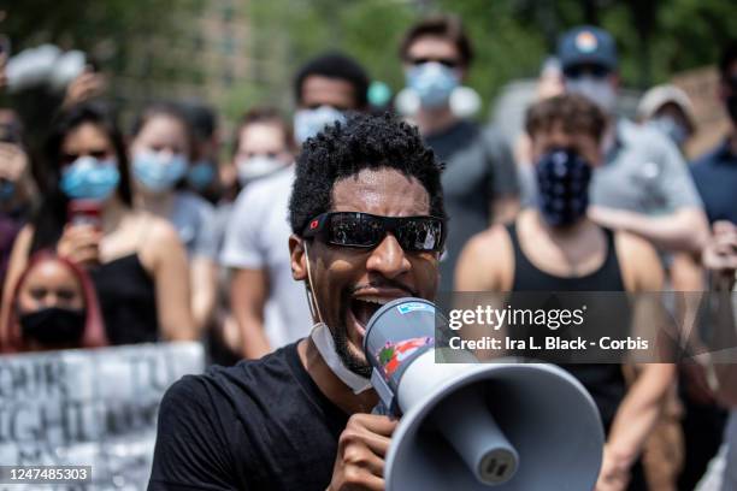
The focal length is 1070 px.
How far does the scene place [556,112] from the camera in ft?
14.3

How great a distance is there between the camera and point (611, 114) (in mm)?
5352

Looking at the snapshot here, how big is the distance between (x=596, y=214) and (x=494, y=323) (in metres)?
2.66

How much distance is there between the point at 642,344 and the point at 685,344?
26 centimetres

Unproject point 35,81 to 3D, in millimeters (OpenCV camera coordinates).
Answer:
(-2175, -1074, 7004)

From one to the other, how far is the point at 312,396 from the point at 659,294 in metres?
1.14

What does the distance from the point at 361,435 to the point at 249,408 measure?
0.52 m

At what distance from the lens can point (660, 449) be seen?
202 inches

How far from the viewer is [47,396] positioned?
4035 mm

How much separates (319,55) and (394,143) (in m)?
2.98

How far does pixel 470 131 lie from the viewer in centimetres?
549

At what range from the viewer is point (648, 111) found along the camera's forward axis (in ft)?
31.3

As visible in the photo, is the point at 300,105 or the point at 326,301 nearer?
the point at 326,301

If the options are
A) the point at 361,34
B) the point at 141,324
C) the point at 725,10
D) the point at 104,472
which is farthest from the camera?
the point at 361,34

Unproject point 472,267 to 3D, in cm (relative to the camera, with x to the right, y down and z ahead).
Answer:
(40, 9, 411)

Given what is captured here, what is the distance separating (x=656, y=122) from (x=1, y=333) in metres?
6.13

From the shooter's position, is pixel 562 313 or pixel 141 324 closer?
pixel 562 313

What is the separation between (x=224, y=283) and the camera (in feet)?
19.7

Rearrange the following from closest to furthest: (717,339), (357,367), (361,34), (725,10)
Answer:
1. (357,367)
2. (717,339)
3. (725,10)
4. (361,34)

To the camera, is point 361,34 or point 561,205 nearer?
point 561,205

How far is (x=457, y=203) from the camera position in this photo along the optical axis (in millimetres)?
5195

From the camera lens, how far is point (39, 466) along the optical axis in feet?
12.4

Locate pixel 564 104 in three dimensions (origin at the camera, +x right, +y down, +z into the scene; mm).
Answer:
(795, -575, 4355)
